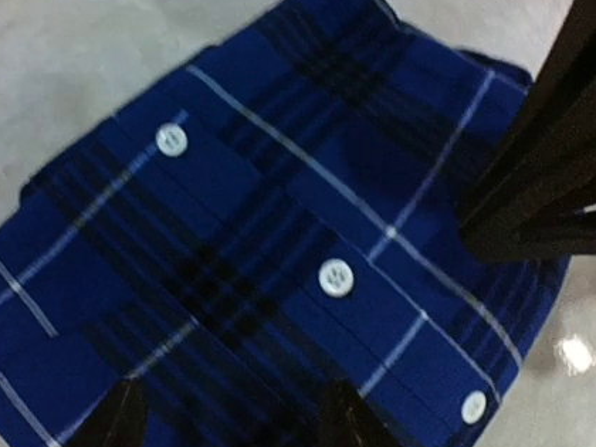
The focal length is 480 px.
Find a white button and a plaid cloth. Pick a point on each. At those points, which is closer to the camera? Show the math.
White button: at (337, 276), depth ≈ 17.1 cm
Plaid cloth: at (339, 129), depth ≈ 20.4 cm
Comparison: 17.1 < 20.4
Answer: white button
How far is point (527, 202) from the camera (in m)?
0.108
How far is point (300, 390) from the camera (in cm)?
15.6
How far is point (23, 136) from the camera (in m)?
0.240
